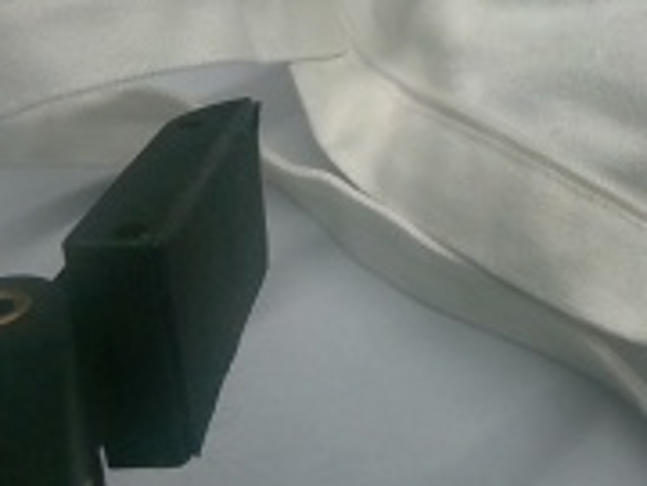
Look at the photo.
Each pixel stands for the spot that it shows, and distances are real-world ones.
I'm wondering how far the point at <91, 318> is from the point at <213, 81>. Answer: approx. 19.4 centimeters
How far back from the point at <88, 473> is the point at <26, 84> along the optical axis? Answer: approx. 10.1 centimeters
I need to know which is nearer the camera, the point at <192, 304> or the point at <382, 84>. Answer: the point at <192, 304>
